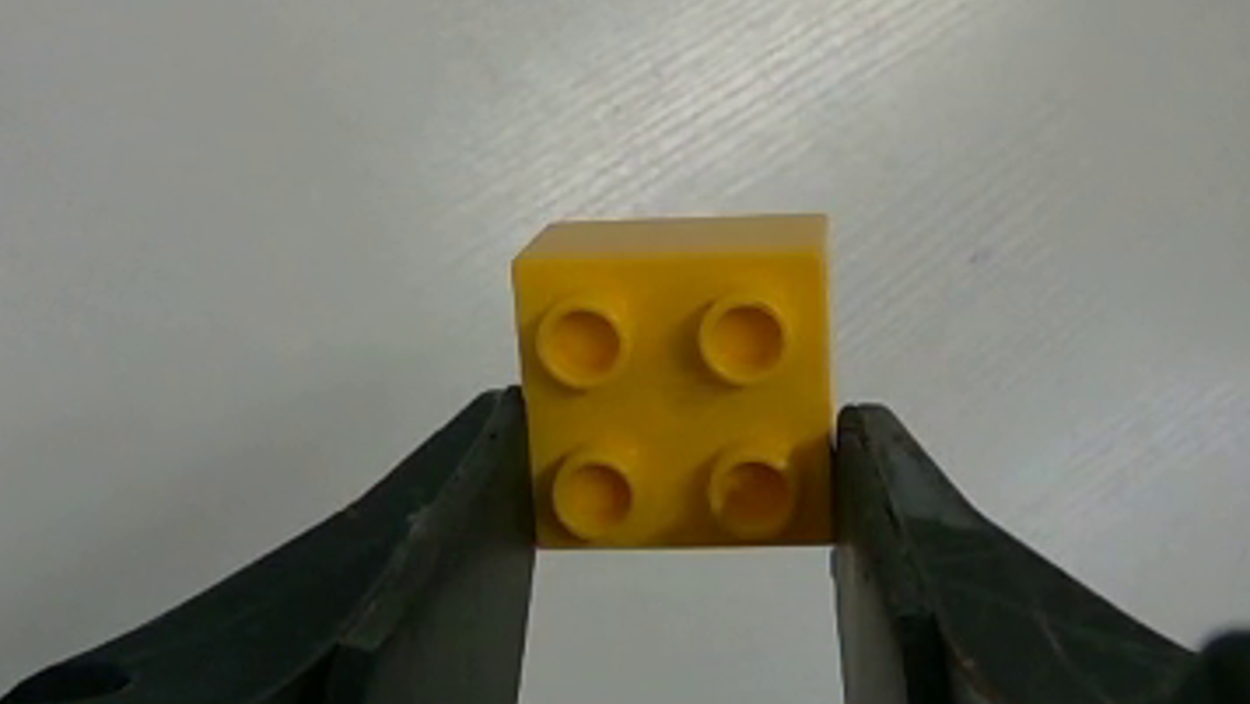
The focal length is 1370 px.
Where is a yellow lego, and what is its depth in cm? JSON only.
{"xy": [674, 366], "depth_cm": 13.9}
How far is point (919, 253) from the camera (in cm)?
42.9
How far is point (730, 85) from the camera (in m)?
0.41
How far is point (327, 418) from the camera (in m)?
0.38
